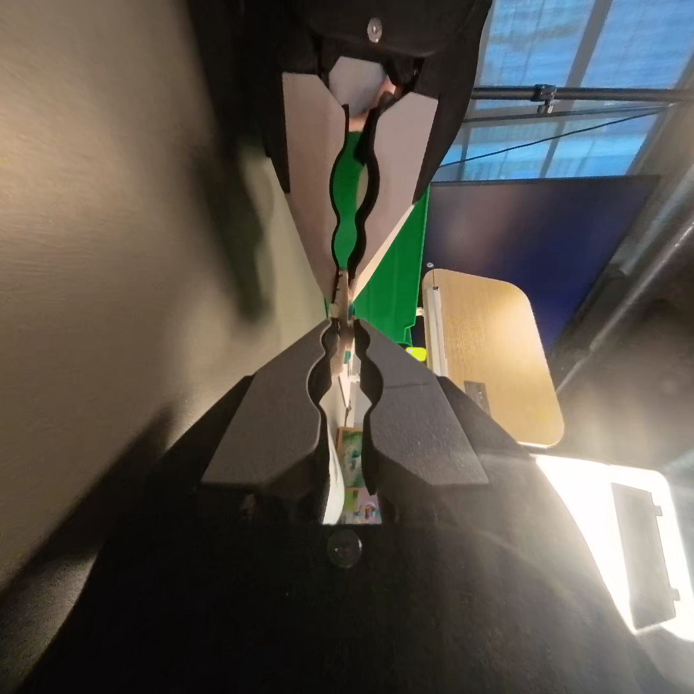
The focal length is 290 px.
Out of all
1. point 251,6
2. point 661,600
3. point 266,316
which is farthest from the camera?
point 661,600

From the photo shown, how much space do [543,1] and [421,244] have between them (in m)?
2.681

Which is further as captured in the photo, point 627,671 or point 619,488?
point 619,488

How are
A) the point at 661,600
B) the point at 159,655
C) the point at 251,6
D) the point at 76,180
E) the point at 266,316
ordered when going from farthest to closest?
the point at 661,600 > the point at 266,316 > the point at 251,6 > the point at 76,180 > the point at 159,655

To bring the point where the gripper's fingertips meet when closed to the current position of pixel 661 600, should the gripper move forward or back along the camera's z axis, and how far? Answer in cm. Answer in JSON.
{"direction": "forward", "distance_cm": 23.2}

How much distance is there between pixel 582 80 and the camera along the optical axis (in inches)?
76.67

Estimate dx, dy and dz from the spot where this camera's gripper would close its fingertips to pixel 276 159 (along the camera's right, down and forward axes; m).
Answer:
(-0.029, -0.064, -0.032)

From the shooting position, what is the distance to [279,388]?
91 millimetres

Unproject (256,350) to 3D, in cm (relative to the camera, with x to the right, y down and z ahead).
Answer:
(-4.8, 0.2, 15.6)

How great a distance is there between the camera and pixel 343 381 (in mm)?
493

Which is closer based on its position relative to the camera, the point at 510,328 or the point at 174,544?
the point at 174,544

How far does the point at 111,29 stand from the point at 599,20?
2987mm

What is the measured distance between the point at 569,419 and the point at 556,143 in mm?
2754

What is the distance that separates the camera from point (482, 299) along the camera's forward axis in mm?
587

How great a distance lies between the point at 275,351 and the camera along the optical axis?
0.183m

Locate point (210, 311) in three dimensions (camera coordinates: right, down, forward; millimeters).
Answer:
(-53, -14, 113)

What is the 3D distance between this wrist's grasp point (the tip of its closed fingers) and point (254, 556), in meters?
0.116

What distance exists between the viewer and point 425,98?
119mm

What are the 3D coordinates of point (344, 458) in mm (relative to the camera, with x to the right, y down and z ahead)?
(-3, 160, 419)

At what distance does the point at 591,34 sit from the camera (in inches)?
70.85

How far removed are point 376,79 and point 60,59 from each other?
0.113 metres

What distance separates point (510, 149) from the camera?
7.436 ft

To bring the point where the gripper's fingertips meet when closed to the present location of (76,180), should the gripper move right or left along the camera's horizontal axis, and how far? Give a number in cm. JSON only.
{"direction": "left", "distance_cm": 5.8}

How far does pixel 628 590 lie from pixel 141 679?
59.6 centimetres

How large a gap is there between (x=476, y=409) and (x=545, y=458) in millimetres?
670

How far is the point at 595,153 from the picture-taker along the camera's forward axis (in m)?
2.242

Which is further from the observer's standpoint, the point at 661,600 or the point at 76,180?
the point at 661,600
